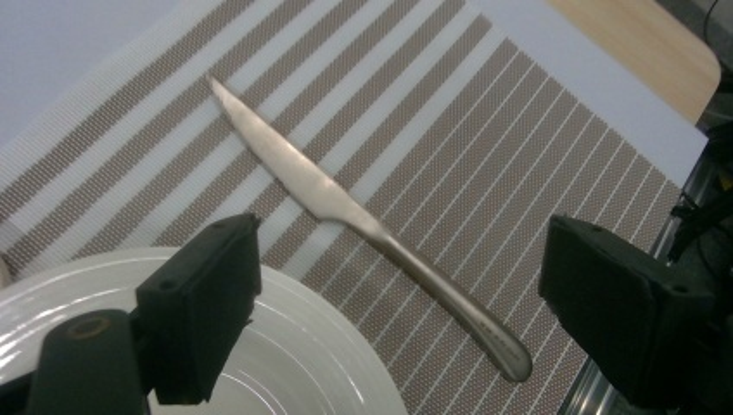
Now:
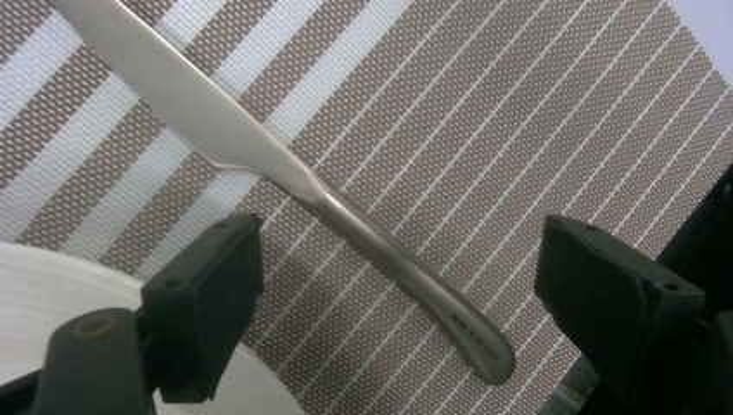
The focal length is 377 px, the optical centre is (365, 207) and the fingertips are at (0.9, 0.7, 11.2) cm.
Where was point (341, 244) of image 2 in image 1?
[399, 272]
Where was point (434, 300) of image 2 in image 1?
[466, 312]
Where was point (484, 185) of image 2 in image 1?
[493, 232]
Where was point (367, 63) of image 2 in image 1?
[410, 156]
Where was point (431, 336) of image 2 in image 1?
[466, 343]
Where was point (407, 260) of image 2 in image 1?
[444, 281]
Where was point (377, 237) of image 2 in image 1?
[423, 266]
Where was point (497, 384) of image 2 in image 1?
[520, 382]
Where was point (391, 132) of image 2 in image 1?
[428, 198]
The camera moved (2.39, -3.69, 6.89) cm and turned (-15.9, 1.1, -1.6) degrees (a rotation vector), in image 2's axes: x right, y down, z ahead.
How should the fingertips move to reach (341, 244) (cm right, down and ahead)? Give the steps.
Same point in image 1: (399, 272)
Lens distortion: small
Corrected for the turn = (399, 272) rotated by (15.9, -1.1, 1.6) degrees = (391, 167)
Shift in y = 167 - 244 = -77 px
Pixels from centre = 167 - 207 = -40 px
Depth = (focal length · move down - pixels from centre · move ahead) / shift = (377 · (-3.69) - (-40) · 6.89) / (-77) = (-1391.13 - (-275.6)) / (-77) = -1115.53 / (-77) = 14.5 cm
Right of the camera = (x - centre x) · depth / focal length = (341 - 365) · 14.5 / 377 = -0.9 cm
Down from the camera = (y - centre y) · depth / focal length = (244 - 207) · 14.5 / 377 = 1.4 cm
From the fingertips = (right, down, depth) - fingertips = (-0.9, 1.4, 14.5) - (0.9, 0.7, 11.2) = (-1.8, 0.7, 3.3) cm
Is that point where the fingertips would close? no
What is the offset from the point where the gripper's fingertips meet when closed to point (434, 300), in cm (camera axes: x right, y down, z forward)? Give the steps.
Same point in image 1: (466, 312)
Lens distortion: small
Corrected for the turn = (466, 312) rotated by (15.9, -1.1, 1.6) degrees = (453, 207)
Shift in y = 207 - 300 = -93 px
Pixels from centre = 207 - 207 = 0 px
Depth = (focal length · move down - pixels from centre · move ahead) / shift = (377 · (-3.69) - 0 · 6.89) / (-93) = (-1391.13 - 0) / (-93) = -1391.13 / (-93) = 15.0 cm
Right of the camera = (x - centre x) · depth / focal length = (434 - 365) · 15.0 / 377 = 2.7 cm
Down from the camera = (y - centre y) · depth / focal length = (300 - 207) · 15.0 / 377 = 3.7 cm
From the fingertips = (right, down, depth) - fingertips = (2.7, 3.7, 15.0) - (0.9, 0.7, 11.2) = (1.8, 3.0, 3.8) cm
Is that point where the fingertips would close? no
